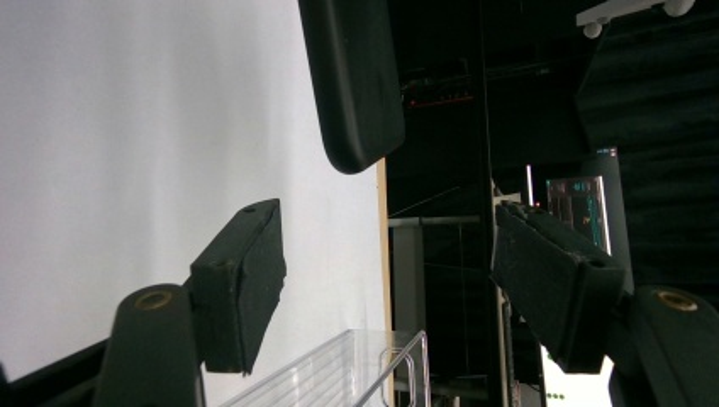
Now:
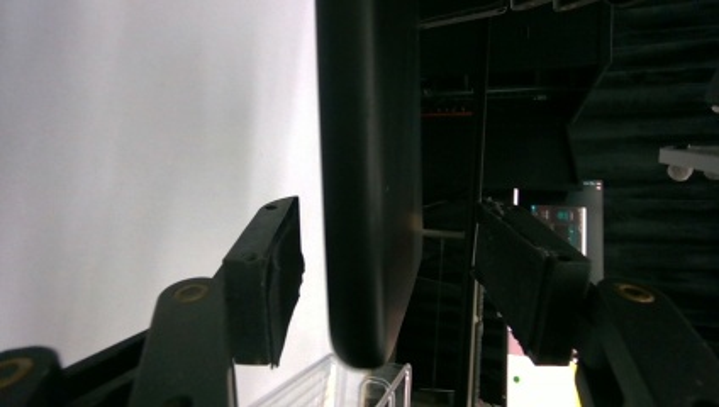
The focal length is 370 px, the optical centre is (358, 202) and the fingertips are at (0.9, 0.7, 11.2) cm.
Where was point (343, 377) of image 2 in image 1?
[364, 349]
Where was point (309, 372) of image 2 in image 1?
[329, 345]
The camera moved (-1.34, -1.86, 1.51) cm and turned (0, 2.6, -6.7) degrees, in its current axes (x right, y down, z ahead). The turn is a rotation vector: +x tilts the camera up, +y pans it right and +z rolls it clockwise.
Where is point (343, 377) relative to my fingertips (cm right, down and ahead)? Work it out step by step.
Same point in image 1: (364, 349)
Lens distortion: small
Corrected for the turn = (364, 349) rotated by (0, -2.6, 6.7) degrees = (330, 348)
Parallax in y = 348 − 377 = -29 px
Pixels from centre = 348 − 202 = 146 px
Depth = (focal length × move down − pixels from centre × move ahead) ÷ parallax = (370 × (-1.86) − 146 × 1.51) ÷ (-29) = (-688.2 − 220.46) ÷ (-29) = -908.66 ÷ (-29) = 31.3 cm
Right of the camera = (x − centre x) × depth ÷ focal length = (343 − 358) × 31.3 ÷ 370 = -1.3 cm
Down from the camera = (y − centre y) × depth ÷ focal length = (377 − 202) × 31.3 ÷ 370 = 14.8 cm
From the fingertips = (right, down, depth) − fingertips = (-1.3, 14.8, 31.3) − (0.9, 0.7, 11.2) = (-2.2, 14.1, 20.1) cm
Between the fingers? no
